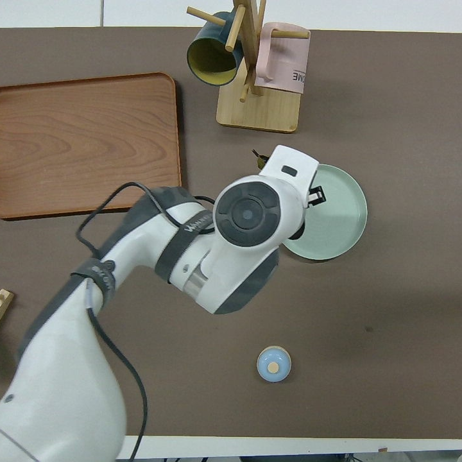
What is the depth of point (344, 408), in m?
0.82
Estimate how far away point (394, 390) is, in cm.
82.5
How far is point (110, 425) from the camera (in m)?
0.38
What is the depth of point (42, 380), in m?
0.36
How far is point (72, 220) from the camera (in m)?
0.85
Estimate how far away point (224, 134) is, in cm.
87.5
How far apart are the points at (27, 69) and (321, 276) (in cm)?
71.8
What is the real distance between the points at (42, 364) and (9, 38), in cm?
80.3
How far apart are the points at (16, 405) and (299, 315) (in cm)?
54.7
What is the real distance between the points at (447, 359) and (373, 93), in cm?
53.8
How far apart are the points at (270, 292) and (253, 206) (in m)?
0.42
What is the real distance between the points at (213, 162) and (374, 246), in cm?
35.6
